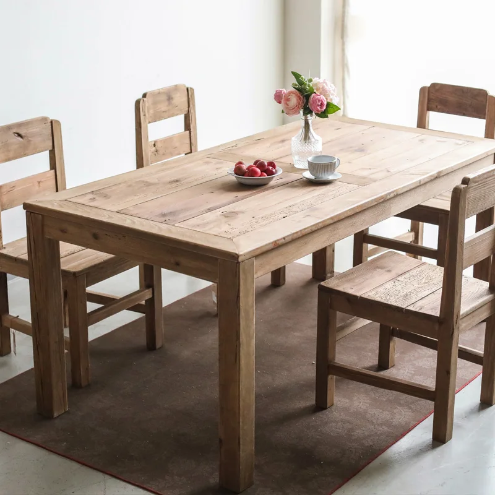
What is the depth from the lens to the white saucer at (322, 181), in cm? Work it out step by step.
Edges: (302, 175), (341, 176)
Physical span across the view ≈ 14.4 cm
Apparent span = √((341 - 302)² + (176 - 175)²) = 39 px
Focal length ≈ 840 px
Distance from the camera = focal length × physical span / apparent span = 840 × 14.4 / 39 = 310.2 cm
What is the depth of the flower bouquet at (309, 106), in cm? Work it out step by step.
Edges: (293, 71), (318, 154)
Physical span across the view ≈ 33.7 cm
Apparent span = √((318 - 293)² + (154 - 71)²) = 87 px
Distance from the camera = focal length × physical span / apparent span = 840 × 33.7 / 87 = 325.4 cm
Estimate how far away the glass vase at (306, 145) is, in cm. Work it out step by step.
Edges: (306, 115), (306, 169)
Physical span across the view ≈ 21.2 cm
Apparent span = 169 - 115 = 54 px
Distance from the camera = focal length × physical span / apparent span = 840 × 21.2 / 54 = 329.8 cm
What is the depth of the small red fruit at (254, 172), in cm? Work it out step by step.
Edges: (246, 172), (261, 172)
Physical span across the view ≈ 5.5 cm
Apparent span = 261 - 246 = 15 px
Distance from the camera = focal length × physical span / apparent span = 840 × 5.5 / 15 = 308.0 cm
